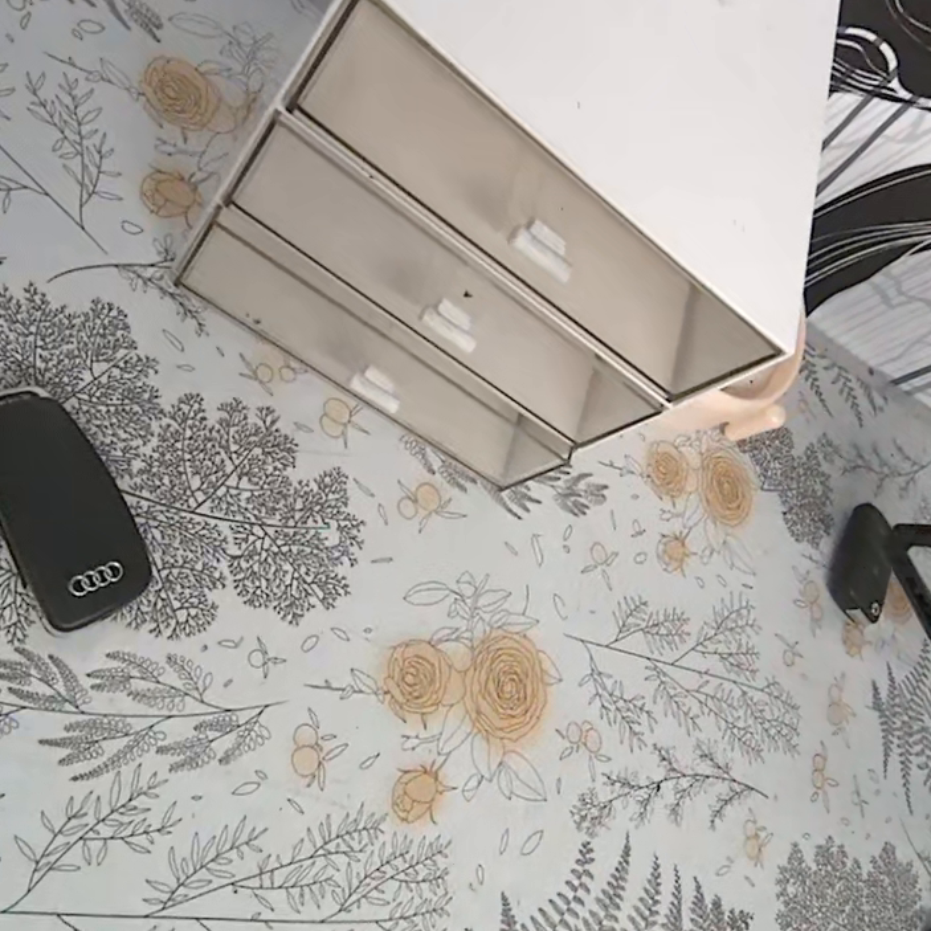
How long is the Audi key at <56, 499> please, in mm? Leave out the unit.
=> 68
